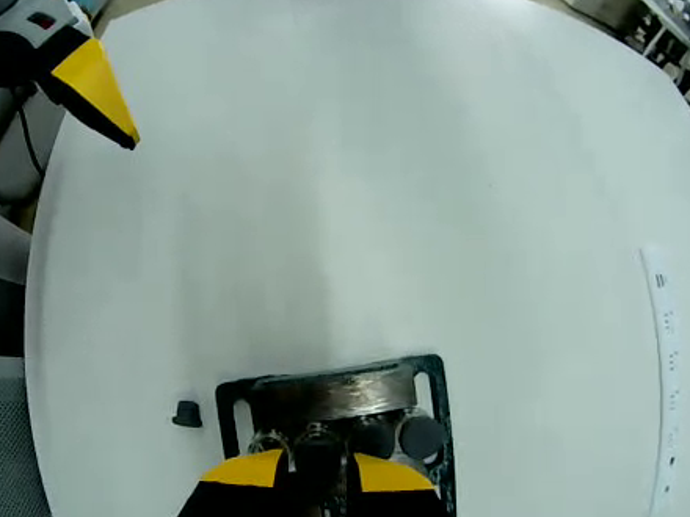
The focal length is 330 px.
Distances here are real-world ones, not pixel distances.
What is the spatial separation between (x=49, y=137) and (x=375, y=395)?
416 millimetres

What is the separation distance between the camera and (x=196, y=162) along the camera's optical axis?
0.744ft

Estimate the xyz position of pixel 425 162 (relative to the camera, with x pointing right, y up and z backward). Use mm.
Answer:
(61, 73, -238)

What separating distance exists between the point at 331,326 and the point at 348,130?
5.78 inches

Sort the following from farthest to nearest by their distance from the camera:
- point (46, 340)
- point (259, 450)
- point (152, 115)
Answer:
1. point (152, 115)
2. point (46, 340)
3. point (259, 450)

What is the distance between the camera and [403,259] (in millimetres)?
213

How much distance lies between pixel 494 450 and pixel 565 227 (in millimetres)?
182

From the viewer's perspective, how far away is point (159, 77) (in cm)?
25.8

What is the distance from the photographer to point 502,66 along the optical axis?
0.292m

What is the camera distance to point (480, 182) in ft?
0.780

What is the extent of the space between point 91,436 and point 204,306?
0.437 ft

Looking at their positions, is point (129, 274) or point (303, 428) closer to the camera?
point (303, 428)

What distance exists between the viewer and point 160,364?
0.181 m

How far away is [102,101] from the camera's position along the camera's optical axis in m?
0.078

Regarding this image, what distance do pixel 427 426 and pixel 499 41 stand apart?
1.367 ft

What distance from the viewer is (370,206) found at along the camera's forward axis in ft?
0.732

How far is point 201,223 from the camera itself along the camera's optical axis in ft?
0.694

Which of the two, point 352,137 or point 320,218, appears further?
point 352,137

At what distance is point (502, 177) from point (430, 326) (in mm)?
137

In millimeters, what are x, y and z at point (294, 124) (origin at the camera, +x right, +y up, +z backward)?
(-37, 105, -241)

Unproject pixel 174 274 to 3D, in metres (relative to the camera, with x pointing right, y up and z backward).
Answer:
(-0.112, -0.009, -0.199)

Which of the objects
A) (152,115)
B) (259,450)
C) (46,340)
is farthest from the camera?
(152,115)

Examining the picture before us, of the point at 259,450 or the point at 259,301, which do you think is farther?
the point at 259,301
